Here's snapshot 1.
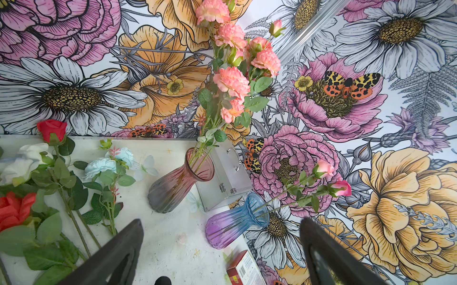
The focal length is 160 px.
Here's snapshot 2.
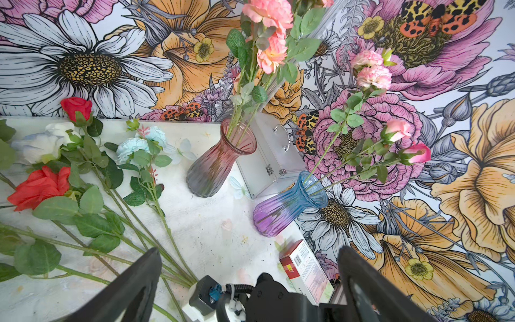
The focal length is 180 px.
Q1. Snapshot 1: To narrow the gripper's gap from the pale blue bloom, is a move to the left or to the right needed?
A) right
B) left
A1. B) left

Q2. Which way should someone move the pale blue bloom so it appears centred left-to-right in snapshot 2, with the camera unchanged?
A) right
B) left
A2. A) right

